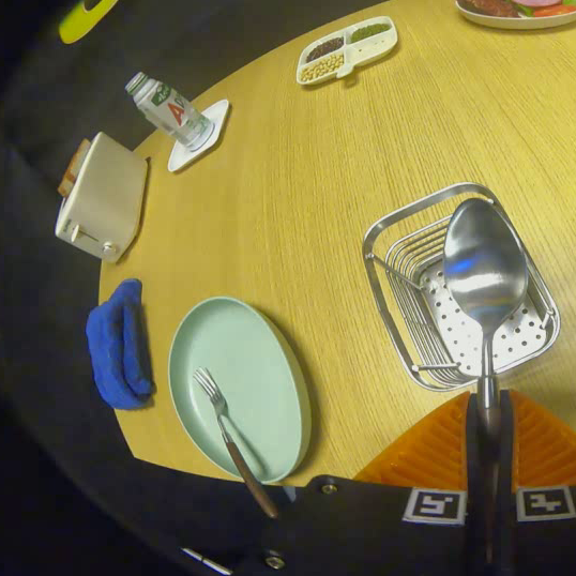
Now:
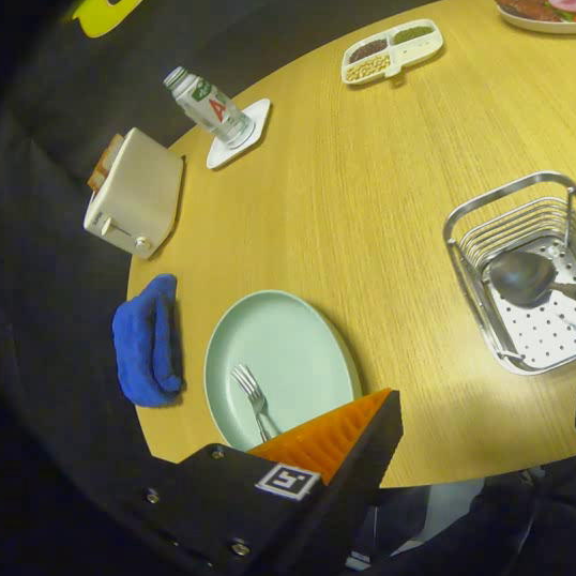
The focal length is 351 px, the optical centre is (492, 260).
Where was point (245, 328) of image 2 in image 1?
[203, 332]
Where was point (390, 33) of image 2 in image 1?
[347, 31]
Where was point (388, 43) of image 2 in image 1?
[344, 41]
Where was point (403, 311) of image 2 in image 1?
[345, 316]
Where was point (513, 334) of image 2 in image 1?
[448, 342]
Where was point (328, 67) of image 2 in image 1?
[285, 67]
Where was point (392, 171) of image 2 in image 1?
[338, 175]
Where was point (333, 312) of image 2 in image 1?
[281, 317]
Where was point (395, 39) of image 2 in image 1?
[352, 37]
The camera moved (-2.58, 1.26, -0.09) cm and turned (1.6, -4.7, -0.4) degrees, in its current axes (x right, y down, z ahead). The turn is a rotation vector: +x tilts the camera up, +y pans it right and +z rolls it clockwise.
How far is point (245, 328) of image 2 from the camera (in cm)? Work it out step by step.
Match in image 1: (203, 332)
Lens distortion: too large to triangulate
Depth by eye ≈ 28.2 cm
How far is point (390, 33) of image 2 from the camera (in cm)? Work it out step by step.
Match in image 1: (347, 31)
Lens distortion: too large to triangulate
Depth by eye ≈ 44.6 cm
